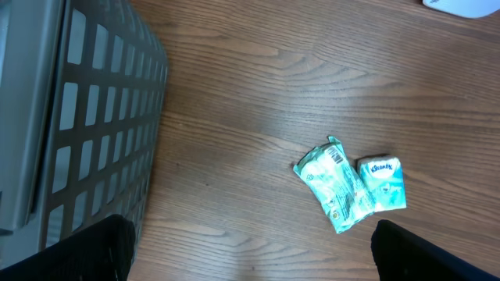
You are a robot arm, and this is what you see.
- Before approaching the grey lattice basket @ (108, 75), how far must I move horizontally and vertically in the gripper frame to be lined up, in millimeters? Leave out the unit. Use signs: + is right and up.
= (-97, 37)
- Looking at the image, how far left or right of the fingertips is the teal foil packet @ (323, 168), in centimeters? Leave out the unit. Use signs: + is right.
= 10.2
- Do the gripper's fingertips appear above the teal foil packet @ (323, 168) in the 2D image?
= no
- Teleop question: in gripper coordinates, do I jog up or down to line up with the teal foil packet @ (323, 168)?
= down
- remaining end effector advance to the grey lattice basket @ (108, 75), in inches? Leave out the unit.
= 4.0
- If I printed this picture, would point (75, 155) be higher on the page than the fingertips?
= yes
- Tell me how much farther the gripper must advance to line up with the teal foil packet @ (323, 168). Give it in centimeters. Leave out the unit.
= 23.3
